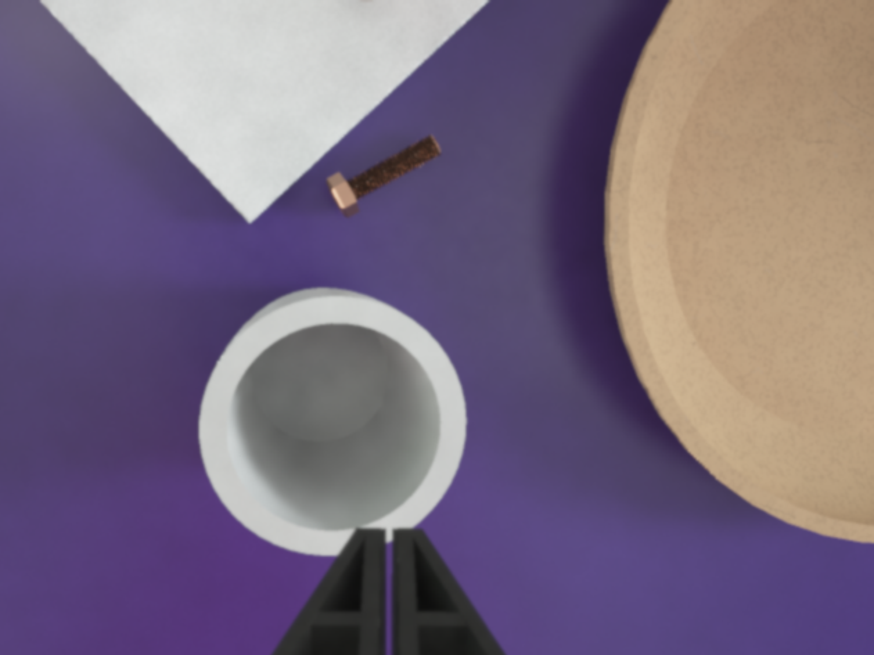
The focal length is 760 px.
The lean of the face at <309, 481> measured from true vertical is 3°.
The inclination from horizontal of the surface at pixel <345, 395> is 0°.
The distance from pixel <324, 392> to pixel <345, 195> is 49 mm.
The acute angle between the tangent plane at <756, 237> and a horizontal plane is 0°.
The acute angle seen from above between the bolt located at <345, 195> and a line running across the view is 28°.
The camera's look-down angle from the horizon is 76°.
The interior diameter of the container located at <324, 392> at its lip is 40 mm.
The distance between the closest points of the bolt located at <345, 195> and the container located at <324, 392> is 18 mm.
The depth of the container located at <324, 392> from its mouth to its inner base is 50 mm.
